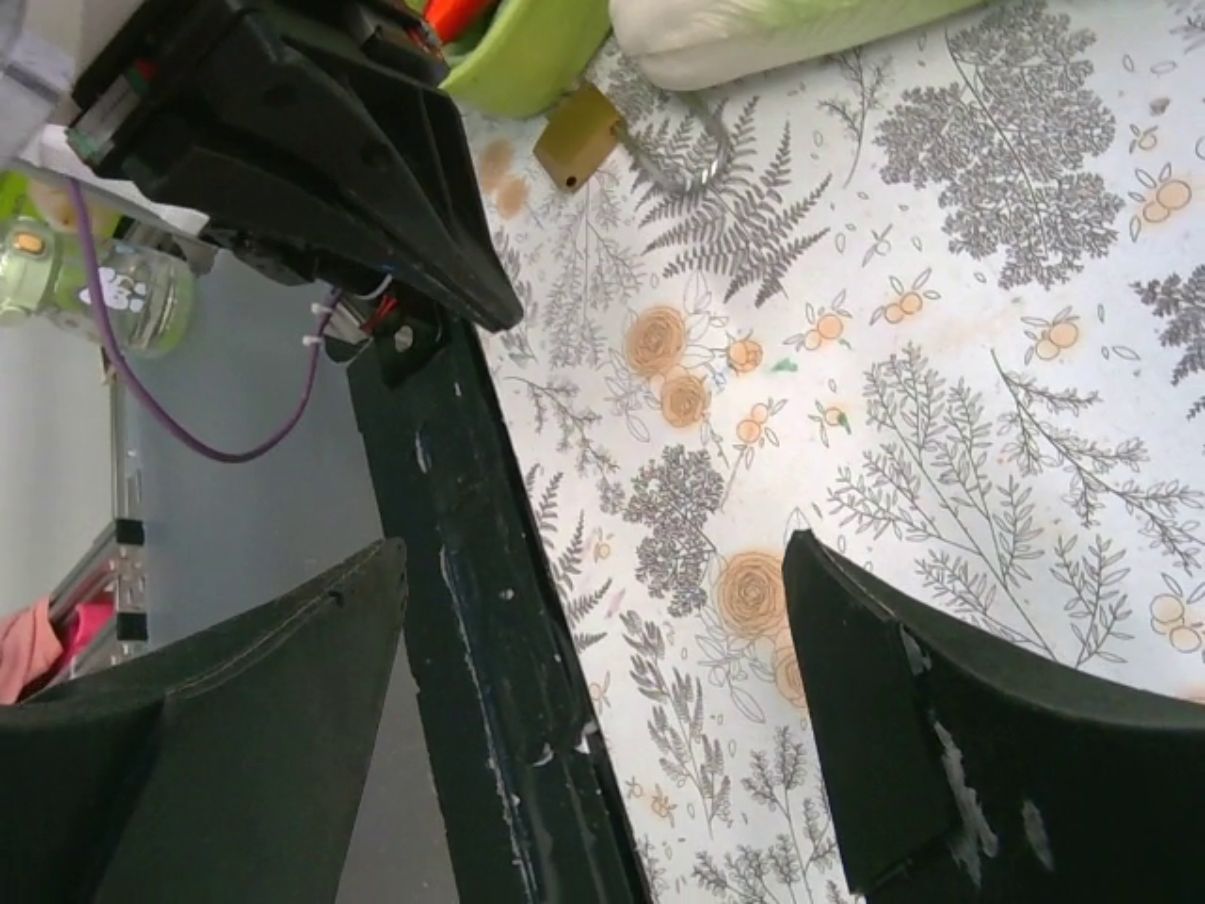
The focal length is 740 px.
Does a 10 centimeters opening suffice to grasp the brass padlock at column 578, row 140 across its width? yes
I want to know how far the brass padlock at column 578, row 140 is from the camera. I need it in centimeters. No need to be exact. around 46 centimeters
